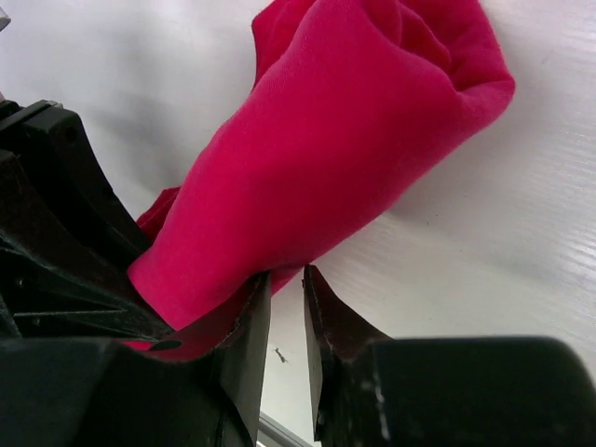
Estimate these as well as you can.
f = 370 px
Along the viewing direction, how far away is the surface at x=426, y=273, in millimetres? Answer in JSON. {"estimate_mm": 186}
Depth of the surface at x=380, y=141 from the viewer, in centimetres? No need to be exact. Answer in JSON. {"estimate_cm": 11}
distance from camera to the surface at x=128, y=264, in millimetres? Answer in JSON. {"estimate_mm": 182}
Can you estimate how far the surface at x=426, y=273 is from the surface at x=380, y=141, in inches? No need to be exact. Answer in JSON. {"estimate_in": 4}
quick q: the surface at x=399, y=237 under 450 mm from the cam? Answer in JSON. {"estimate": true}
